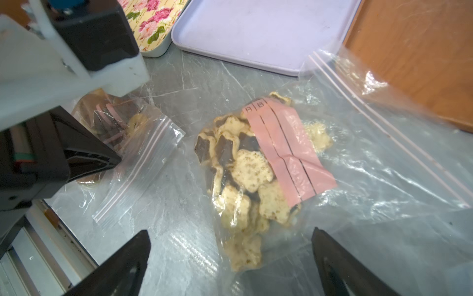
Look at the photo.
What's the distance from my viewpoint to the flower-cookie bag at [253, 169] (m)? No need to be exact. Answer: 0.13
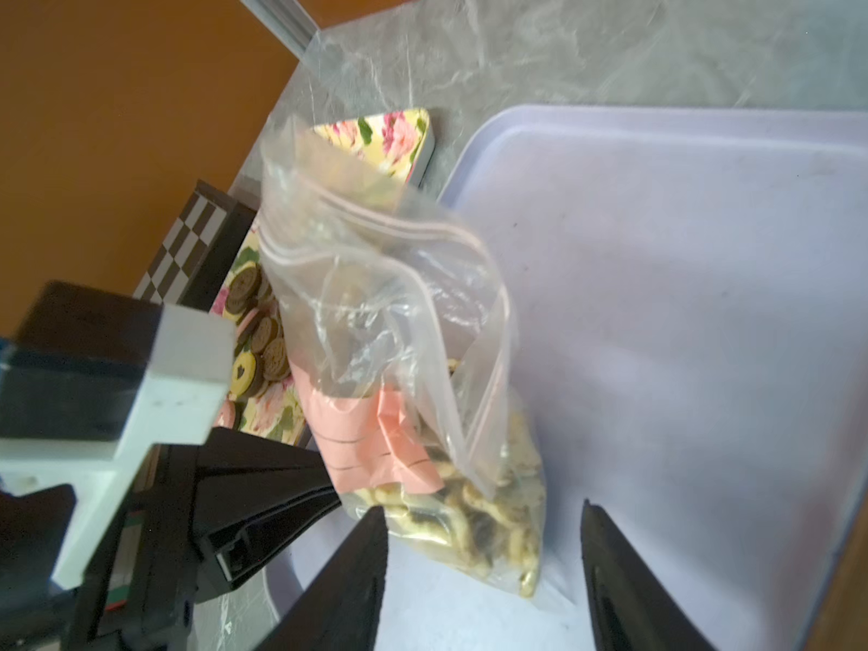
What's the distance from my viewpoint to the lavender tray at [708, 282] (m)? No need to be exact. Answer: 0.15
